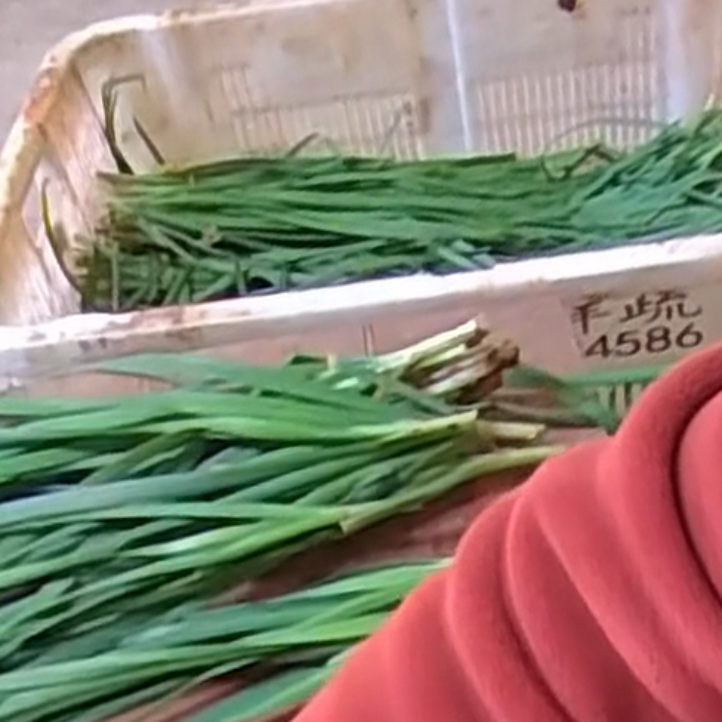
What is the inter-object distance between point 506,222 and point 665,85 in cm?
20.2

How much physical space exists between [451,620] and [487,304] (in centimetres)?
38.3

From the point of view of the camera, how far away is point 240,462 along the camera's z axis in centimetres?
54.4

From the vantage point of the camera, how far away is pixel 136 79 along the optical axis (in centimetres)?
95.0

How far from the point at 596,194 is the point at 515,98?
0.124 metres

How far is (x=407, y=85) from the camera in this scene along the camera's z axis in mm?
1021

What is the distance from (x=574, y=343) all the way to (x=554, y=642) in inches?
16.99

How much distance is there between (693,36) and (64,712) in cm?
76.8

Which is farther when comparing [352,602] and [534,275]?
[534,275]

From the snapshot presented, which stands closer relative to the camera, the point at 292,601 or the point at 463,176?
the point at 292,601

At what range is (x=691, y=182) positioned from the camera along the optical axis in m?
0.918

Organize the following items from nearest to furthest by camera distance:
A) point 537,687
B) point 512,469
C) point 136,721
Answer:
point 537,687 → point 136,721 → point 512,469

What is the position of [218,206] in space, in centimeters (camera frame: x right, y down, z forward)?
(-11.0, -12.0, 91.2)

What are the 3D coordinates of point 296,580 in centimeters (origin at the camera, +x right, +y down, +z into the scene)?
(-2.9, 10.1, 53.9)

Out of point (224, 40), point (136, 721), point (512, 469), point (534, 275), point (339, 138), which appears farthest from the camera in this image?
point (339, 138)

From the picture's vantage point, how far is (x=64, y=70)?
36.62 inches

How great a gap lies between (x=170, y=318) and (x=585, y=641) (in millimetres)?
433

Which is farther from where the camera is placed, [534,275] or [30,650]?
[534,275]

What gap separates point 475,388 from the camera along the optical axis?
56.5 centimetres

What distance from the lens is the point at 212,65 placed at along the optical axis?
0.974m

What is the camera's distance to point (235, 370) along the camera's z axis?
22.44 inches

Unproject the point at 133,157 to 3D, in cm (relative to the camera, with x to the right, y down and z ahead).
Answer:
(-20.0, -18.0, 104.1)

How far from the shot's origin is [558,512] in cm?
29.6
